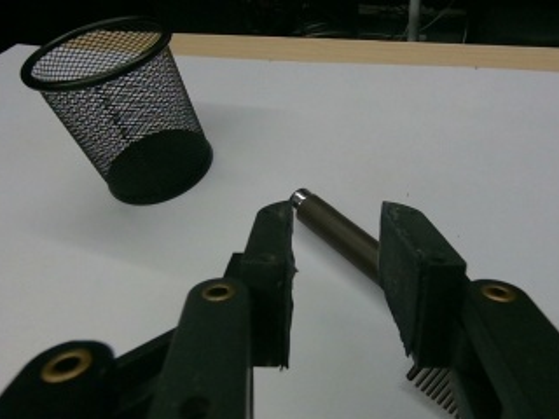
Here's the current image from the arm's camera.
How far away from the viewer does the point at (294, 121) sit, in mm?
approximately 316 mm
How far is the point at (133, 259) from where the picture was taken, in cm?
approximately 24.6 cm
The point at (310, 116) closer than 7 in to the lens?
no
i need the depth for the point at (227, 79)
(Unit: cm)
approximately 38.6 cm
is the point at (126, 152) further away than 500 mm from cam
no
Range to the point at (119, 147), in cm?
approximately 24.2 cm
